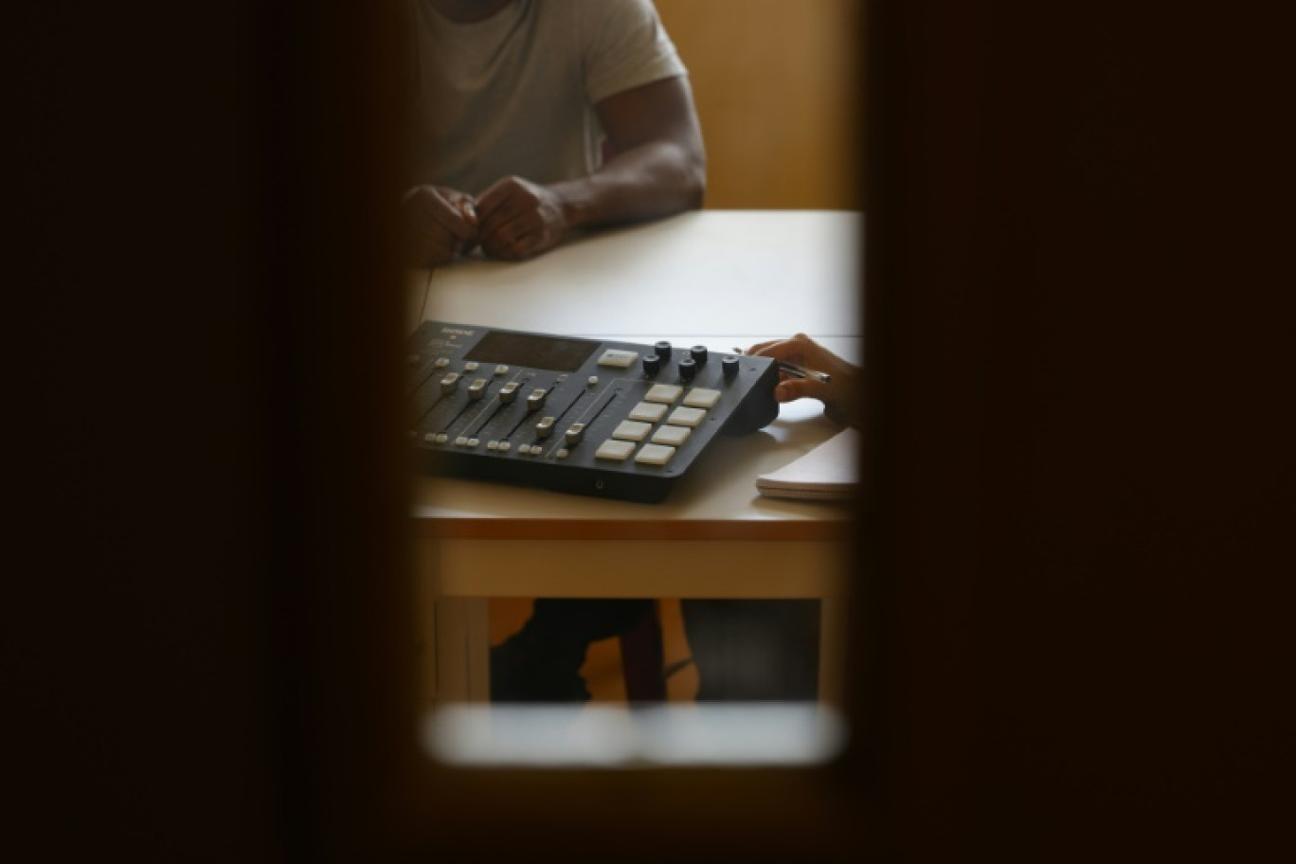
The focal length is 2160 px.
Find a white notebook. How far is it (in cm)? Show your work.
Position in the image: (818, 472)
Endpoints: (761, 494), (858, 451)
Size in the image = sqrt((858 - 761)^2 + (494 - 451)^2) = 106 px
Real size: about 9.9 cm
Distance = focal length * real size / size in the image = 2160 * 9.9 / 106 = 201.7 cm
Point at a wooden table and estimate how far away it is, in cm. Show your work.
Position in the image: (714, 495)
Endpoints: (430, 701), (812, 211)
Size in the image = sqrt((812 - 430)^2 + (701 - 211)^2) = 621 px
Real size: about 62.0 cm
Distance = focal length * real size / size in the image = 2160 * 62.0 / 621 = 215.7 cm
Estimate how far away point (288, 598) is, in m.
1.080
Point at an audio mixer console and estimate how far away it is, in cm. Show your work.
Position in the image: (577, 407)
Endpoints: (414, 405), (777, 415)
Size in the image = sqrt((777 - 414)^2 + (415 - 405)^2) = 363 px
Real size: about 34.9 cm
Distance = focal length * real size / size in the image = 2160 * 34.9 / 363 = 207.7 cm
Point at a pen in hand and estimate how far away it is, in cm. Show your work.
Position in the image: (799, 370)
Endpoints: (733, 350), (831, 381)
Size in the image = sqrt((831 - 733)^2 + (381 - 350)^2) = 103 px
Real size: about 10.3 cm
Distance = focal length * real size / size in the image = 2160 * 10.3 / 103 = 216.0 cm
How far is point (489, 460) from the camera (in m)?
2.023
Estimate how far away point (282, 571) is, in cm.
107.7
